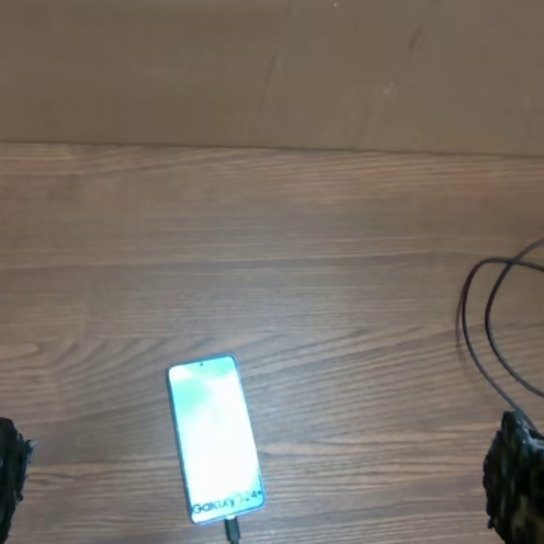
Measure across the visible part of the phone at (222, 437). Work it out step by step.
Actual size ≈ 7.6 cm
Edge pixels: (178, 446), (251, 432)
Apparent size = √((251 - 178)² + (446 - 432)²) = 74 px
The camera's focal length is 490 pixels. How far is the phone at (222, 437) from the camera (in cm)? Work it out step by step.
Distance = focal length · actual size / apparent size = 490 · 7.6 / 74 = 50.3 cm
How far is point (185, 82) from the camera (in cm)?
54.6
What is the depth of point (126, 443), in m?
0.499
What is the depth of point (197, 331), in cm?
55.5
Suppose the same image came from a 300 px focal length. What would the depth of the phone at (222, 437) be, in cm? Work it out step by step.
Distance = focal length · actual size / apparent size = 300 · 7.6 / 74 = 30.8 cm
